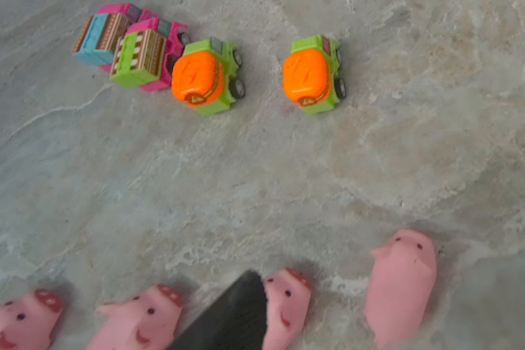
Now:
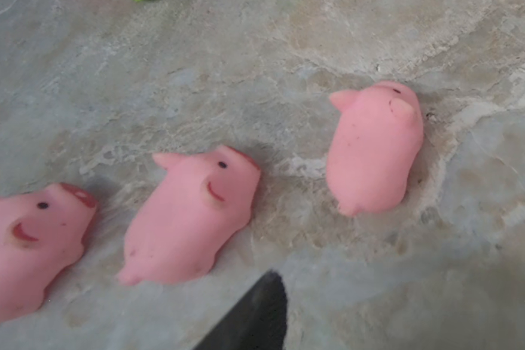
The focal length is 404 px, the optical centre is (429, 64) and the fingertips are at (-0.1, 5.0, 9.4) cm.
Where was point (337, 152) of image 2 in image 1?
[374, 296]
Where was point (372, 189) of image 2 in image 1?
[398, 327]
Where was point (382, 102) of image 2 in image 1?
[409, 259]
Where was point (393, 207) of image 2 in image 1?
[411, 334]
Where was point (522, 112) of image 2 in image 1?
[510, 259]
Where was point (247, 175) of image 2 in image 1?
[303, 297]
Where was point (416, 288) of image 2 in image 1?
out of view
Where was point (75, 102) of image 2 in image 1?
[156, 202]
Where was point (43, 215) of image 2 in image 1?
[152, 319]
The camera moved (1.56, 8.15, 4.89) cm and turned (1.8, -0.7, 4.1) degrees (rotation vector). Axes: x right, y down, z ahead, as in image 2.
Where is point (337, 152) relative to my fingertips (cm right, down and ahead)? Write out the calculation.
In image 1: (374, 296)
Lens distortion: small, but non-square pixels can throw off triangulation
Depth ≈ 13.9 cm
Right of the camera ≈ -3.1 cm
Down from the camera ≈ 2.8 cm
From the fingertips = (right, down, depth) - fingertips = (-3.1, 2.8, 13.9) - (-0.1, 5.0, 9.4) = (-3.0, -2.2, 4.5) cm
Would the fingertips close on that exact spot? no
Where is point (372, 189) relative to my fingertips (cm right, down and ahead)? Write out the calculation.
In image 1: (398, 327)
Lens distortion: small, but non-square pixels can throw off triangulation
Depth ≈ 13.5 cm
Right of the camera ≈ -1.9 cm
Down from the camera ≈ 3.9 cm
From the fingertips = (right, down, depth) - fingertips = (-1.9, 3.9, 13.5) - (-0.1, 5.0, 9.4) = (-1.8, -1.1, 4.1) cm
Would the fingertips close on that exact spot? no
